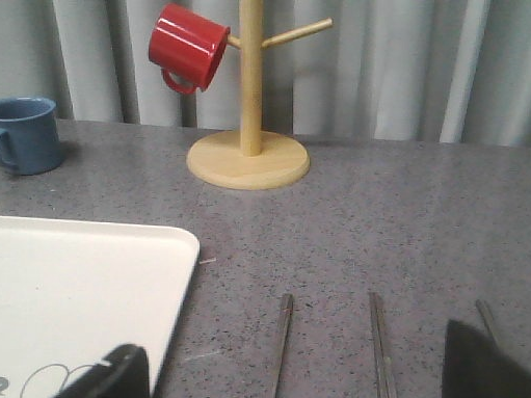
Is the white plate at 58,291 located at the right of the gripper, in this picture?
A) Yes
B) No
B) No
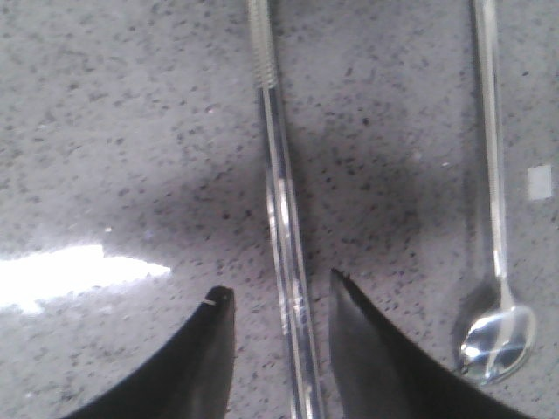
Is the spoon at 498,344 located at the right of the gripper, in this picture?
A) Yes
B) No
A) Yes
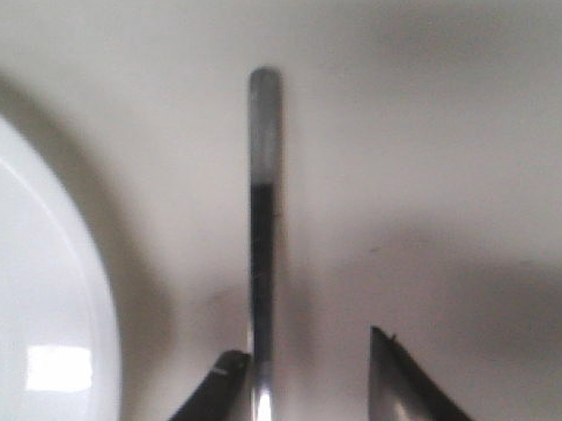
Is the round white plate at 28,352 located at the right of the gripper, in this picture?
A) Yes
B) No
B) No
